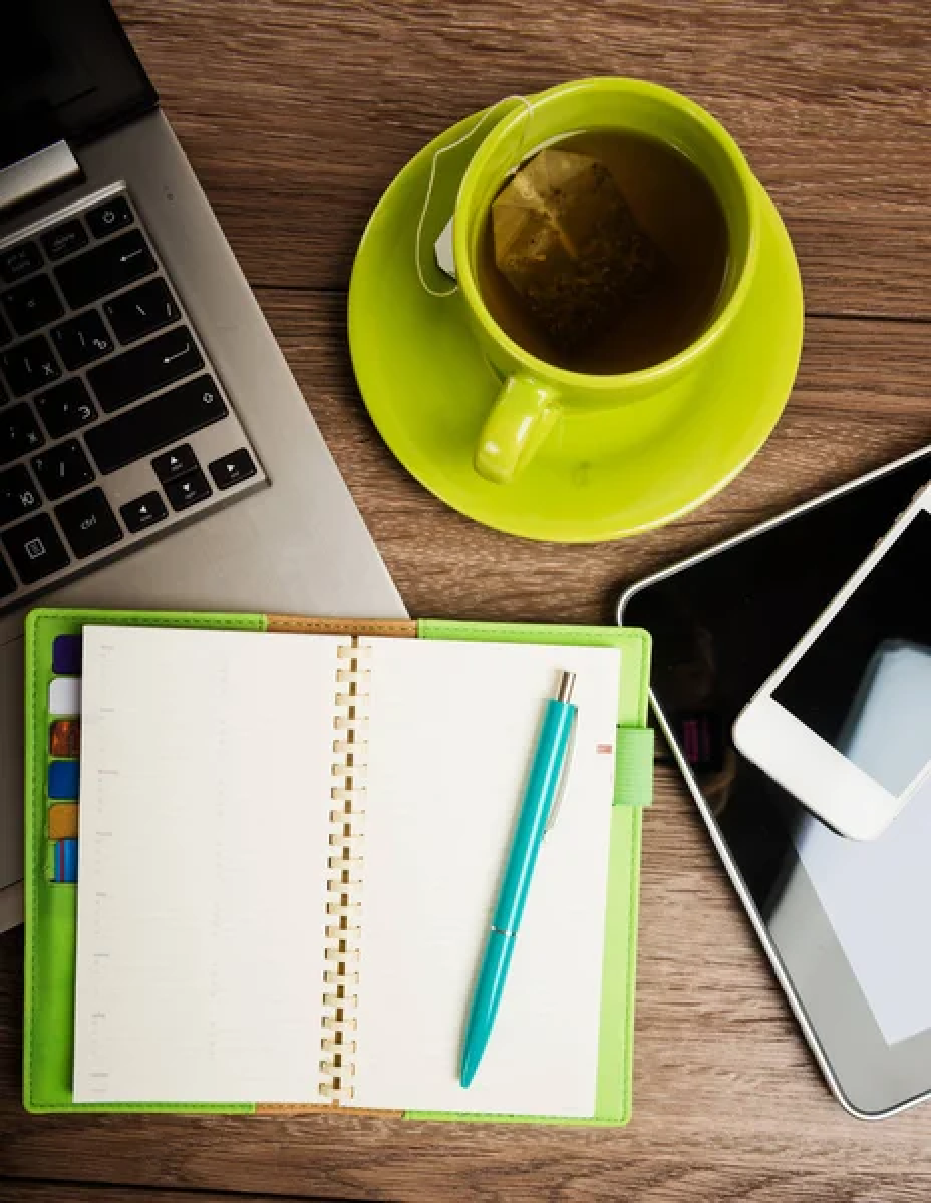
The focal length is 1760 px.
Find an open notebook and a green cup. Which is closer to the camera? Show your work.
Open notebook: at (336, 869), depth ~ 57.7 cm
Green cup: at (534, 375), depth ~ 52.2 cm
Depths: 52.2 < 57.7
Closer to the camera: green cup
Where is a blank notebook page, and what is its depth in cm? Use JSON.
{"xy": [203, 867], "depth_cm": 57.7}
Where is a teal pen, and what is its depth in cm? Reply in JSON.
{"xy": [520, 869], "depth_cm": 57.1}
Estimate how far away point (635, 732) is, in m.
0.58
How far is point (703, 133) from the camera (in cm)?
53.1
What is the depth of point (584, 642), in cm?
58.5
